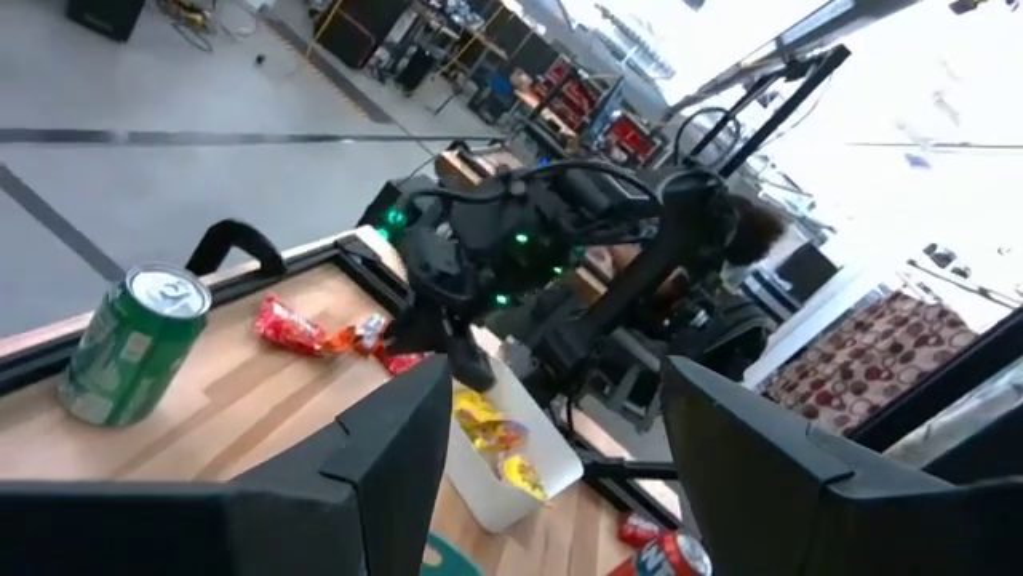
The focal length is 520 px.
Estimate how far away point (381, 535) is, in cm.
6.5
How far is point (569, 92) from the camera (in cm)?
359.2
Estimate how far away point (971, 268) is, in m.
4.023
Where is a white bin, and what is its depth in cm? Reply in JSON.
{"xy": [499, 503], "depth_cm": 55.7}
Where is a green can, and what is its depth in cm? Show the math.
Position in the image: (147, 325)
Edge pixels: (88, 421), (180, 269)
Apparent size = √((180 − 88)² + (421 − 269)²) = 178 px
Actual size ≈ 12.9 cm
Depth = focal length × actual size ÷ apparent size = 520 × 12.9 ÷ 178 = 37.7 cm
